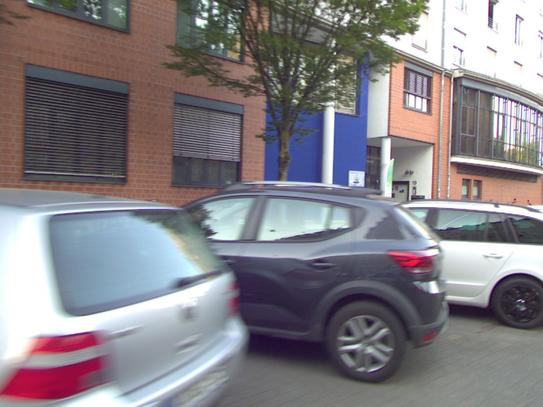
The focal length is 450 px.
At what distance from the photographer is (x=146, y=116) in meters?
11.9

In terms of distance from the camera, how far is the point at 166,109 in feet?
40.4

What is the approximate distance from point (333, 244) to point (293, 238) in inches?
14.2

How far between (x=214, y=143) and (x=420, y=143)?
1228cm

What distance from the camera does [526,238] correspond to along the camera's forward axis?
5.32m

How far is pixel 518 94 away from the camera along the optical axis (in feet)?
78.3

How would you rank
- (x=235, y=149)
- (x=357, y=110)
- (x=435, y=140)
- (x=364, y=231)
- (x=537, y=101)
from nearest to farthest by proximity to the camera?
1. (x=364, y=231)
2. (x=235, y=149)
3. (x=357, y=110)
4. (x=435, y=140)
5. (x=537, y=101)

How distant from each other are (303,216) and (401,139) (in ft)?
57.3

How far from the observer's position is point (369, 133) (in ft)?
64.2

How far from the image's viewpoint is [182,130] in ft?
41.6

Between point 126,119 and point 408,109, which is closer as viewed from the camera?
point 126,119

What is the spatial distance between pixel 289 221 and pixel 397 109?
16.1 m

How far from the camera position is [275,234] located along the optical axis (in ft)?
13.4

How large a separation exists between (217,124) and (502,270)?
9.67m

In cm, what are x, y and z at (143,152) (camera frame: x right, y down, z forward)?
(-339, -129, 1192)

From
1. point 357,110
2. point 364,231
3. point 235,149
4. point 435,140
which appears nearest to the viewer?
point 364,231

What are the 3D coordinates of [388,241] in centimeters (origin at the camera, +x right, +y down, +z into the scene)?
(96, 30, 364)

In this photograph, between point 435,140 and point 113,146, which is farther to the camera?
point 435,140

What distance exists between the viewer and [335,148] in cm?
1757

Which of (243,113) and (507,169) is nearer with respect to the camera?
(243,113)

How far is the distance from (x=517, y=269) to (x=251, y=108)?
10182mm

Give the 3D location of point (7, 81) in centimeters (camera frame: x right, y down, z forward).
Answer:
(-577, -257, 993)

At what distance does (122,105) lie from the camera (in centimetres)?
1173
